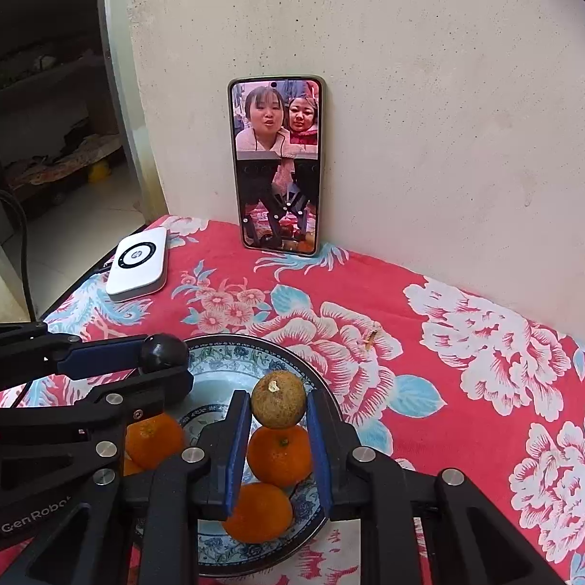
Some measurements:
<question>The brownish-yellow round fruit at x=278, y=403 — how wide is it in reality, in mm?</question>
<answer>22 mm.</answer>
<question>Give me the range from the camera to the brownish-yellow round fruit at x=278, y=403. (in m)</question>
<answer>0.112 m.</answer>
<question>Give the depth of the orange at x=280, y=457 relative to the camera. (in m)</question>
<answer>0.128 m.</answer>
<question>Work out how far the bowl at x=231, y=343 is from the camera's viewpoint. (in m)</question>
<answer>0.194 m.</answer>
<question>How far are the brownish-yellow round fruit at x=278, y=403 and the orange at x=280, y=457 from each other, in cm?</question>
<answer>3.5 cm.</answer>
